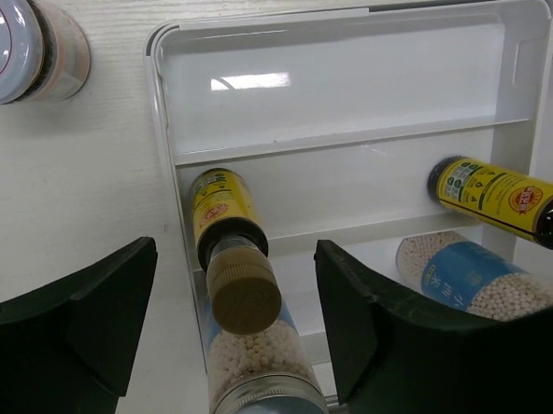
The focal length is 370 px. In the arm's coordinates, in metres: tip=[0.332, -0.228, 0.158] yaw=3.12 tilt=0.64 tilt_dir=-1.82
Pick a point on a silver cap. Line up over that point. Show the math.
Silver cap: pixel (271, 398)
Spot straight below the gripper: (225, 222)
Offset right in the image ≈ 0.016 m
Offset up in the image ≈ -0.072 m
Image right, in the arm's axes = (cos(yaw), sin(yaw)) = (cos(3.12), sin(3.12)) = (-1.000, 0.022)
Image up, in the arm's axes = (-sin(yaw), cos(yaw)) = (-0.022, -1.000)
Move = offset right × image right + offset up × image up = 0.016 × (-1.000, 0.022) + (-0.072) × (-0.022, -1.000) = (-0.014, 0.072) m
Goal = tip + move = (0.332, -0.228) + (-0.014, 0.072) = (0.318, -0.156) m
Length of the move = √((-0.014)² + 0.072²) = 0.073 m
Already lined up (within 0.02 m)? 0.073 ≥ 0.02, so no
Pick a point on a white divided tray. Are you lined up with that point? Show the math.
White divided tray: pixel (333, 108)
Spot straight below the gripper: (225, 222)
Offset right in the image ≈ 0.094 m
Offset up in the image ≈ 0.054 m
Image right, in the arm's axes = (cos(yaw), sin(yaw)) = (cos(3.12), sin(3.12)) = (-1.000, 0.022)
Image up, in the arm's axes = (-sin(yaw), cos(yaw)) = (-0.022, -1.000)
Move = offset right × image right + offset up × image up = 0.094 × (-1.000, 0.022) + 0.054 × (-0.022, -1.000) = (-0.095, -0.052) m
Goal = tip + move = (0.332, -0.228) + (-0.095, -0.052) = (0.237, -0.280) m
Length of the move = √((-0.095)² + (-0.052)²) = 0.108 m
Lined up (within 0.02 m)? 0.108 ≥ 0.02, so no
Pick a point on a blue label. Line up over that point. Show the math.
Blue label: pixel (462, 268)
Spot straight below the gripper: (225, 222)
Offset right in the image ≈ 0.171 m
Offset up in the image ≈ -0.053 m
Image right, in the arm's axes = (cos(yaw), sin(yaw)) = (cos(3.12), sin(3.12)) = (-1.000, 0.022)
Image up, in the arm's axes = (-sin(yaw), cos(yaw)) = (-0.022, -1.000)
Move = offset right × image right + offset up × image up = 0.171 × (-1.000, 0.022) + (-0.053) × (-0.022, -1.000) = (-0.170, 0.057) m
Goal = tip + move = (0.332, -0.228) + (-0.170, 0.057) = (0.162, -0.171) m
Length of the move = √((-0.170)² + 0.057²) = 0.179 m
Already lined up (within 0.02 m)? 0.179 ≥ 0.02, so no
